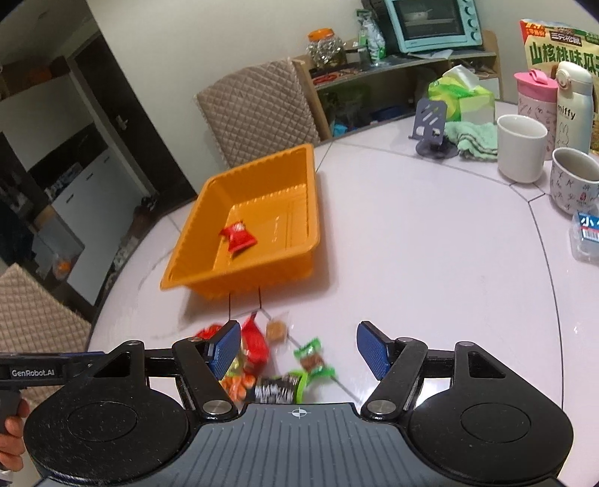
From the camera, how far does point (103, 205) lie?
2.165 metres

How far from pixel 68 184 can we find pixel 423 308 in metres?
2.838

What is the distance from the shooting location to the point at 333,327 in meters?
0.288

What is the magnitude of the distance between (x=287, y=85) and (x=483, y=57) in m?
0.910

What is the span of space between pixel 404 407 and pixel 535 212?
1.230 ft

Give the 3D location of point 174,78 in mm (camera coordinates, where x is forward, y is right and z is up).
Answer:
(1038, -598, 864)

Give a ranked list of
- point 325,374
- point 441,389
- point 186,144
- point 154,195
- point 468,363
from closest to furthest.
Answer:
point 468,363
point 441,389
point 325,374
point 186,144
point 154,195

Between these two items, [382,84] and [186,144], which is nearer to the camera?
[382,84]

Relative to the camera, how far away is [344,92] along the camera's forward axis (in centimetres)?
120.0

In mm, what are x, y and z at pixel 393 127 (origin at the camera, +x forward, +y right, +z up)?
(551, 210, 292)

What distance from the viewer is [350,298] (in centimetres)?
30.5

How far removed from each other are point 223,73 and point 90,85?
2364mm

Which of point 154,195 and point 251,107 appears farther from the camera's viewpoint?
point 154,195

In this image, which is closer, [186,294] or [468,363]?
[468,363]

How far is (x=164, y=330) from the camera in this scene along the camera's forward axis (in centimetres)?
37.1

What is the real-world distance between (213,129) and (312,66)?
50.5cm

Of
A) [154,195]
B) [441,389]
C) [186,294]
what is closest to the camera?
[441,389]

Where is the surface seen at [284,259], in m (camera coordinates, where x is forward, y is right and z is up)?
(0.288, -0.015, 0.000)

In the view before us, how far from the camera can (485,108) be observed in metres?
0.409

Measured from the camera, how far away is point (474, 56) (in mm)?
762

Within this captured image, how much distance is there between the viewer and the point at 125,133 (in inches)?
97.05

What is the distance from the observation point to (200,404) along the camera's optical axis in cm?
5.7

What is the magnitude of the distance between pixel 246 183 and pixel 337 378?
1.266ft
